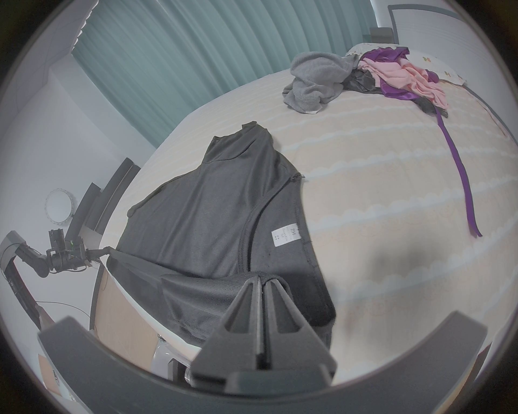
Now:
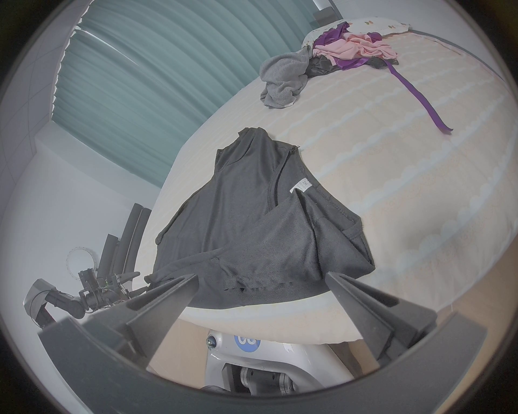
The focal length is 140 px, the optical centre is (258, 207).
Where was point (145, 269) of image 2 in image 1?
[112, 237]
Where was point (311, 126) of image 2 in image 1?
[328, 153]
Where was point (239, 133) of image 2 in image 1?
[244, 125]
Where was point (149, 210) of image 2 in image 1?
[137, 169]
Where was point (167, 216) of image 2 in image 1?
[146, 188]
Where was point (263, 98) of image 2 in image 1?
[285, 93]
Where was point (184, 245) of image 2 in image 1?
[149, 234]
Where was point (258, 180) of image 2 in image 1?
[241, 199]
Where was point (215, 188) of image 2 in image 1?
[196, 182]
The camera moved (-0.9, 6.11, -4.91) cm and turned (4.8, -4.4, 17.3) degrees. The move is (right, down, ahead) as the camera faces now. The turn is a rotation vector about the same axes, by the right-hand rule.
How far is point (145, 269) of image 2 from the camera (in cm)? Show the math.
Same point in image 1: (112, 237)
Lens distortion: too large to triangulate
Estimated depth: about 52.0 cm
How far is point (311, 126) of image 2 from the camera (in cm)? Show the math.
Same point in image 1: (328, 153)
Lens distortion: too large to triangulate
Estimated depth: about 24.5 cm
